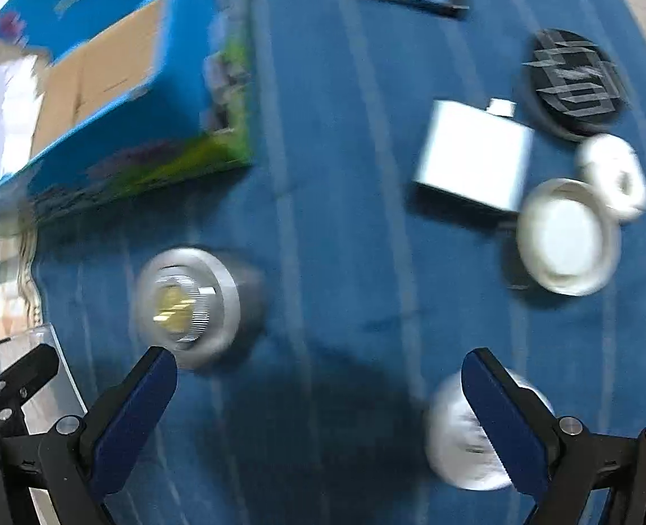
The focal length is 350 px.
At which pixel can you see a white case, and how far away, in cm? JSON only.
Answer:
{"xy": [612, 174], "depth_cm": 14.8}

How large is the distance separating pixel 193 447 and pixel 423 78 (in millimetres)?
303

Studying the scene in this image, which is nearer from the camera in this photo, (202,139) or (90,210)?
(202,139)

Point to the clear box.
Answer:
(62, 395)

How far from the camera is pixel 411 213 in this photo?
19.3 cm

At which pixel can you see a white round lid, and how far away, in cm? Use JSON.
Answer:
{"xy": [568, 243], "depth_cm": 15.5}

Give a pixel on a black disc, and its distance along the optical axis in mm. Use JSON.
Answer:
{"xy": [576, 83], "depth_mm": 147}

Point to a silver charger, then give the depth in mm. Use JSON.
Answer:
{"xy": [476, 160], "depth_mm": 161}

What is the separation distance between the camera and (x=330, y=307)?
7.98 inches

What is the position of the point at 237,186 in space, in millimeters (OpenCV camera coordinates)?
(-55, -48, 215)

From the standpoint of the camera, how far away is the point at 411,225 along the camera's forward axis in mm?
193

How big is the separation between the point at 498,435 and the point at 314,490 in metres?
0.17

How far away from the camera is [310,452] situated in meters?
0.20

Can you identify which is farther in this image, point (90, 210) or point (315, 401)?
point (90, 210)

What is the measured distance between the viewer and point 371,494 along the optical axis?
0.637ft

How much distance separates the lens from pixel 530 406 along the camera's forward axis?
7.4 cm

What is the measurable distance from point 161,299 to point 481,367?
0.15 metres

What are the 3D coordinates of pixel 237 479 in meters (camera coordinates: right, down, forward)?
(-0.062, 0.160, 0.215)

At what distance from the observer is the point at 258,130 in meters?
0.21

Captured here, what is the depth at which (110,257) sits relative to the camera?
240mm

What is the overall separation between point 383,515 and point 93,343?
10.44 inches

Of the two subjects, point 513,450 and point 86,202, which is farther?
point 86,202
